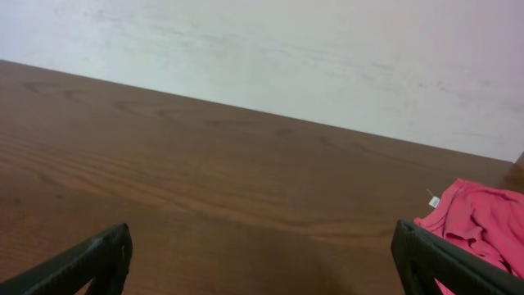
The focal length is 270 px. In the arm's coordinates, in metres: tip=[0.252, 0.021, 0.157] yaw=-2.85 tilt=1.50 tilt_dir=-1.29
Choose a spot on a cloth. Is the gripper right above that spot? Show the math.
Cloth: at (476, 220)
Going straight down, the gripper lands: below the image
Error right in the image ≈ 0.332 m
Error up in the image ≈ 0.213 m
Image right, in the arm's axes = (cos(yaw), sin(yaw)) = (cos(-2.85), sin(-2.85)) = (-0.958, -0.287)
Image up, in the arm's axes = (-sin(yaw), cos(yaw)) = (0.287, -0.958)
Move = error right × image right + error up × image up = 0.332 × (-0.958, -0.287) + 0.213 × (0.287, -0.958) = (-0.257, -0.299) m
New position = tip + move = (0.252, 0.021) + (-0.257, -0.299) = (-0.005, -0.278) m
Length of the move = √((-0.257)² + (-0.299)²) = 0.394 m
Lined up (within 0.02 m)? 0.394 ≥ 0.02, so no
